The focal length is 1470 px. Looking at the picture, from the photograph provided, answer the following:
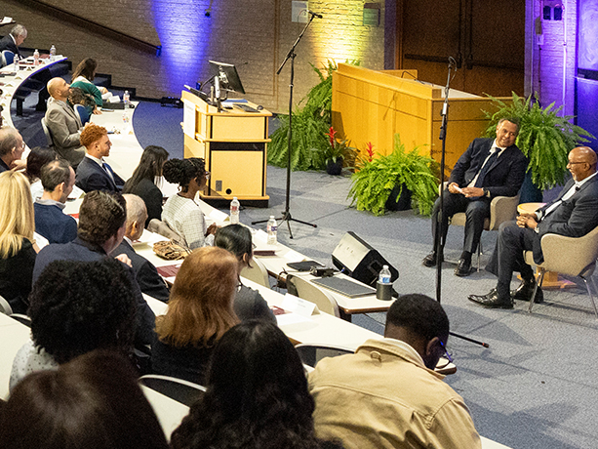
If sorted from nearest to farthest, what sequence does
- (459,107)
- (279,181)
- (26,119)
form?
(459,107) < (279,181) < (26,119)

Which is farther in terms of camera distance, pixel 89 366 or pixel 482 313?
pixel 482 313

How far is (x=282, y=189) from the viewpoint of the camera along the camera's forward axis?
17.6 m

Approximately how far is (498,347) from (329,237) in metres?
4.73

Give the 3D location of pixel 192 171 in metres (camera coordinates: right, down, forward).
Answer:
(-0.70, -0.35, 9.71)

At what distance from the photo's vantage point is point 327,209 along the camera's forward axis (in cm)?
1621

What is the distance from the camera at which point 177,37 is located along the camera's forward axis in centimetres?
2865

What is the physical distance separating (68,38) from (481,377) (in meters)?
22.1

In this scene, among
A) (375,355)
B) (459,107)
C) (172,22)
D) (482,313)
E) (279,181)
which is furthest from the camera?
(172,22)

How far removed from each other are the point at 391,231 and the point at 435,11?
10095 mm

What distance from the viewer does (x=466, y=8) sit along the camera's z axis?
2323 centimetres

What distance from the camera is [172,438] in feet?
10.9

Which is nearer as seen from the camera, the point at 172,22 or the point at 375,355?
the point at 375,355

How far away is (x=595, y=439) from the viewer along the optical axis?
24.2 ft

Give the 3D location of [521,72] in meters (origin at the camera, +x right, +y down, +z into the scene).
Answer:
(3.44, -2.35, 22.75)

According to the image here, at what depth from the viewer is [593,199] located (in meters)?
10.4

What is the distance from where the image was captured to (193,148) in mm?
16938

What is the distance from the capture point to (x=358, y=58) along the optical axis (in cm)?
2456

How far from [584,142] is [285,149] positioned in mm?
4541

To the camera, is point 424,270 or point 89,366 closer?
point 89,366

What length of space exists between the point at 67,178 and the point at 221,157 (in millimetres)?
7015

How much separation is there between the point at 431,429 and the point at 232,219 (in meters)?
7.02

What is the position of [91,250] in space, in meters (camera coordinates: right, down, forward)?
(-0.90, 0.11, 6.34)
